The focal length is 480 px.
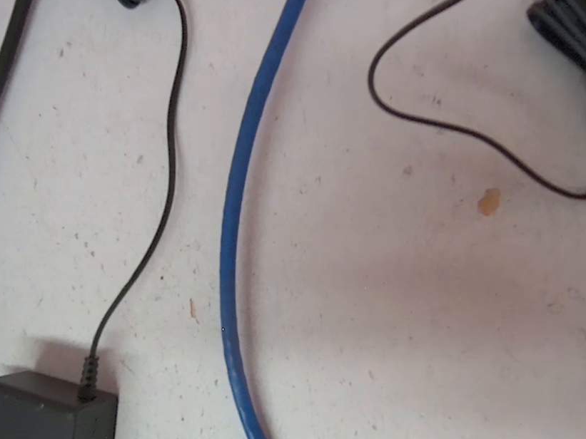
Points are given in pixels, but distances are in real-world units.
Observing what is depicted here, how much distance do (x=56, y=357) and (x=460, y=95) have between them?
18.7 cm

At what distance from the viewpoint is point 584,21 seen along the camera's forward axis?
145mm

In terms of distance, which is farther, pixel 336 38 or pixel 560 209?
pixel 336 38

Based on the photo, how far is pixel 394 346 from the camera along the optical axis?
0.520 ft

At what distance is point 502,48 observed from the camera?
0.16 meters

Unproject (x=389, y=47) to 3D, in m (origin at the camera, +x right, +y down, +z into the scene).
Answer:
(0.031, -0.053, 0.171)

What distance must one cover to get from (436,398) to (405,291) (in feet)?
0.11

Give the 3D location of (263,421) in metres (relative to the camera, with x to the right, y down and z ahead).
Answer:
(-0.011, 0.070, 0.169)

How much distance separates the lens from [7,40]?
218 millimetres

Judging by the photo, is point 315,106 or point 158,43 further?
point 158,43

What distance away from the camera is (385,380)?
15.8cm

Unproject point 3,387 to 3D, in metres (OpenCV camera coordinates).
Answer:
(-0.116, 0.063, 0.178)

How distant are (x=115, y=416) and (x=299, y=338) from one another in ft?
0.28

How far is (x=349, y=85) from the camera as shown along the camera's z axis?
17.4 centimetres

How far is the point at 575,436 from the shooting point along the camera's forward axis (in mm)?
140

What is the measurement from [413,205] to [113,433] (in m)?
0.14

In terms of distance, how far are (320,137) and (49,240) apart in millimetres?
127

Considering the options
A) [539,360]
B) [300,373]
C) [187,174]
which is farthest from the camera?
[187,174]

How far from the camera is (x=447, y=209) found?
0.523 ft

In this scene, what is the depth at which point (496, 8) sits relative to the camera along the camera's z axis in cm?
16.3

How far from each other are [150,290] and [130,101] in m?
0.07

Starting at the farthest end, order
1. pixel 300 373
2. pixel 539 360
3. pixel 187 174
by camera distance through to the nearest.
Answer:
pixel 187 174
pixel 300 373
pixel 539 360
